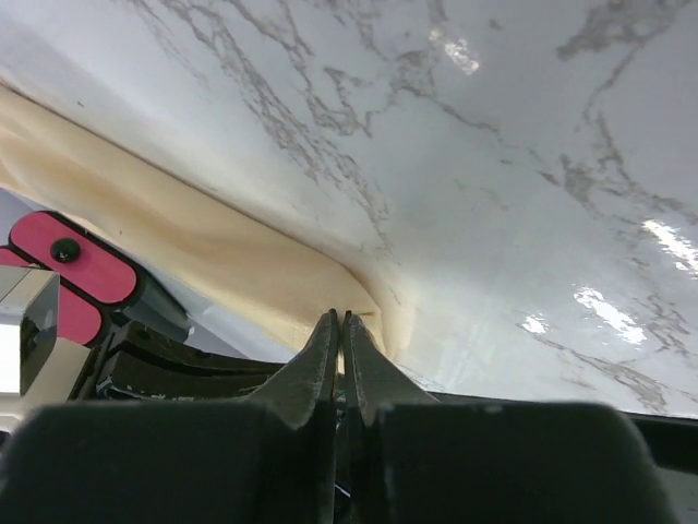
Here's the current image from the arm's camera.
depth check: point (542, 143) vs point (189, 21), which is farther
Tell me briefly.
Point (189, 21) is further.
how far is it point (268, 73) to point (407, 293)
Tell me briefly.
Roughly 9 cm.
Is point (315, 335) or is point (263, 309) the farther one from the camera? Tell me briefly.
The farther one is point (263, 309).
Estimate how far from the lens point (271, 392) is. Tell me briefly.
Point (271, 392) sits about 8 cm away.
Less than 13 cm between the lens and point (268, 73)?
Yes.
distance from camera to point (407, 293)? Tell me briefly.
About 16 cm from the camera.
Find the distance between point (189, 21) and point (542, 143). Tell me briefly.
My estimate is 9 cm.
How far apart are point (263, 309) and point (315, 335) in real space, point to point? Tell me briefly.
They're about 7 cm apart.
